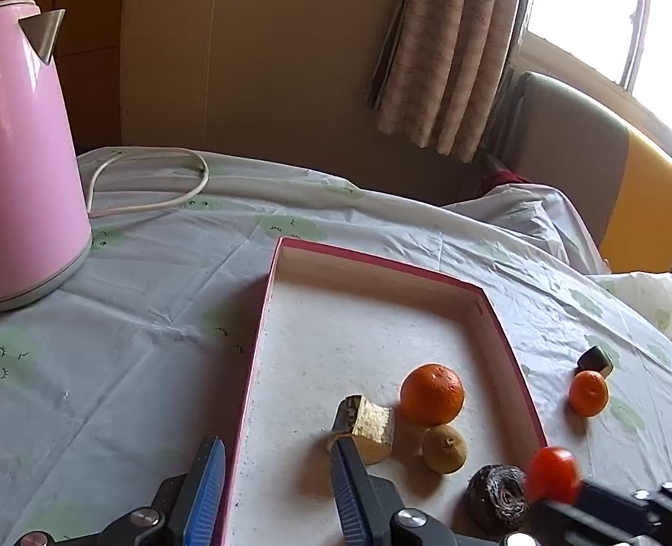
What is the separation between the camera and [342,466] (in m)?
0.09

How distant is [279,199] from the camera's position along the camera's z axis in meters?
0.42

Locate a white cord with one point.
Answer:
(205, 172)

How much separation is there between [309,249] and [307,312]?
0.06 metres

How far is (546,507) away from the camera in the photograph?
4.51 inches

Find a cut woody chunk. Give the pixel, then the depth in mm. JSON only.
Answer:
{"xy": [368, 430], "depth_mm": 171}

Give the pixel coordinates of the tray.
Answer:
(252,384)

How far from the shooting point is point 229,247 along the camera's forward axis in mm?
326

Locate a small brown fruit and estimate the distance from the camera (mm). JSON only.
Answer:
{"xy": [444, 450], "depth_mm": 183}

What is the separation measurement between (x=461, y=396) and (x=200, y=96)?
146.5 centimetres

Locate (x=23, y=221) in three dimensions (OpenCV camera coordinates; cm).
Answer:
(-21.9, -5.0, 20.1)

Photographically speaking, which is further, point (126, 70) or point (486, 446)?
point (126, 70)

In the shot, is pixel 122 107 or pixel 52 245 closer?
pixel 52 245

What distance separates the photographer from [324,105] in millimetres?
1239

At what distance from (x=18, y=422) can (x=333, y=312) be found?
232 mm

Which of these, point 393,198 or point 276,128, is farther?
point 276,128

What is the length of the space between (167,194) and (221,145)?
111.7cm

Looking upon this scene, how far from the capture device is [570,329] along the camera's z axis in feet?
1.26

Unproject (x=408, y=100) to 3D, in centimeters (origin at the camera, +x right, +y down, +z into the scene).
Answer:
(22.9, -52.0, 103.1)

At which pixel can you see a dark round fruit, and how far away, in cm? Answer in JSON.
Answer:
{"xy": [496, 494], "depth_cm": 16.5}

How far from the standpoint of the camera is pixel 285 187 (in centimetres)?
42.9

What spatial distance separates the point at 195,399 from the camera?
19.5 cm
